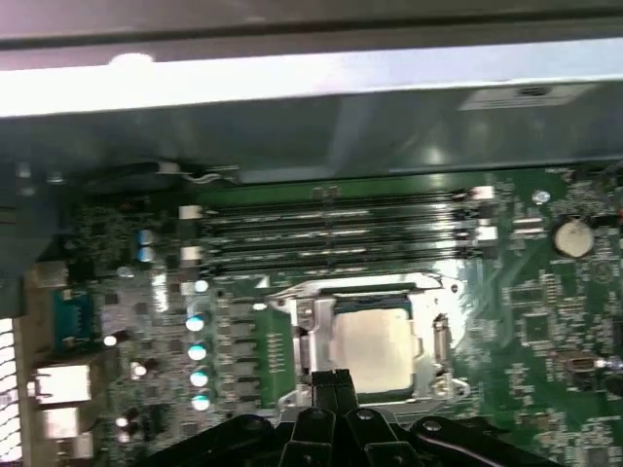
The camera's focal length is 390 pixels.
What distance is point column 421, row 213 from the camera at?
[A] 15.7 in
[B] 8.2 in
[B]
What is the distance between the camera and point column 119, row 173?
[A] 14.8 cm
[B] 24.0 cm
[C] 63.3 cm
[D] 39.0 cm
[A]
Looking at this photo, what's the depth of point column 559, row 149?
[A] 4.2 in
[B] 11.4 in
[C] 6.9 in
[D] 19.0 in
[C]
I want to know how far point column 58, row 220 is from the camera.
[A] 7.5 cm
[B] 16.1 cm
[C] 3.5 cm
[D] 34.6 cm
[B]
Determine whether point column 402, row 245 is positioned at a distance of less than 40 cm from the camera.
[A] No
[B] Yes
[B]
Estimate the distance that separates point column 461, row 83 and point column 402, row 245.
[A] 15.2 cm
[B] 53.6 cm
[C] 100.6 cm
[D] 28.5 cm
[A]
